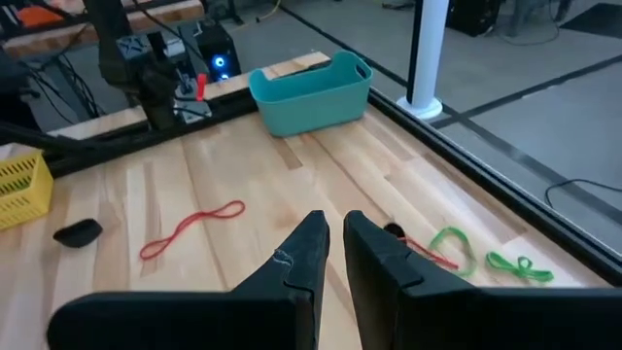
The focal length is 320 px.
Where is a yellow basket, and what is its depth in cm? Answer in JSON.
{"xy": [35, 189], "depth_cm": 45.2}
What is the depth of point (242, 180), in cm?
48.3
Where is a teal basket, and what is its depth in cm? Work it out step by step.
Position in the image: (312, 100)
Endpoints: (257, 106), (370, 81)
Span in pixels = √((370 - 257)² + (106 - 81)²) = 116 px
Real span ≈ 18.8 cm
Distance from the camera = focal length · real span / span in pixels = 320 · 18.8 / 116 = 51.9 cm
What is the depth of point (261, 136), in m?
0.565
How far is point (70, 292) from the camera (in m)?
0.369
